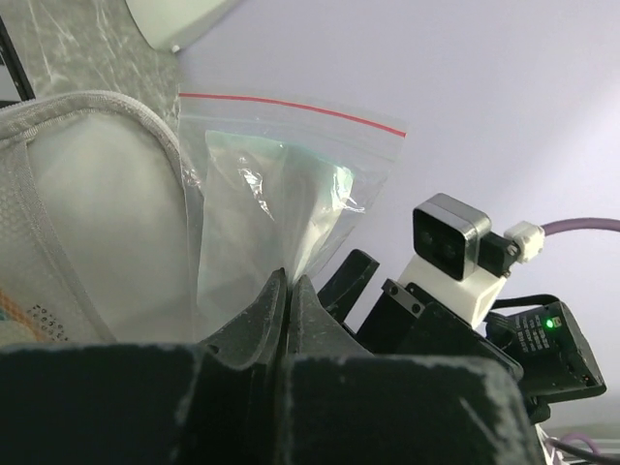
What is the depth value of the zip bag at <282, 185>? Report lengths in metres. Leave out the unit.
0.156
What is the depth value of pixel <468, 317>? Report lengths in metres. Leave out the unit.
0.226
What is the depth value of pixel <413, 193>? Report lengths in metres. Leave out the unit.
0.639
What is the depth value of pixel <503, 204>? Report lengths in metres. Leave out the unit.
0.598
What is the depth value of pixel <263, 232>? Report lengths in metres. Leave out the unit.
0.159
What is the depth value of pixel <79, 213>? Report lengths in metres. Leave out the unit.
0.182
